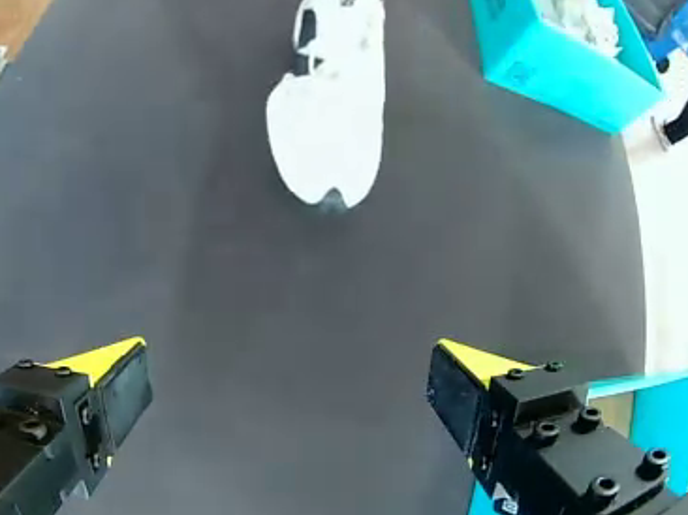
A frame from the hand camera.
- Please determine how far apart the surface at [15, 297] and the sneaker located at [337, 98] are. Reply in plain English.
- The vector from the surface at [15, 297] to the sneaker located at [337, 98] has a length of 14.6 inches.
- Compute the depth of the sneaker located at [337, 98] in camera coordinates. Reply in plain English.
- The sneaker located at [337, 98] sits 13.1 inches from the camera.
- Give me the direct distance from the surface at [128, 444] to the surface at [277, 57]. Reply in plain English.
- The direct distance between the surface at [128, 444] and the surface at [277, 57] works out to 17.9 inches.
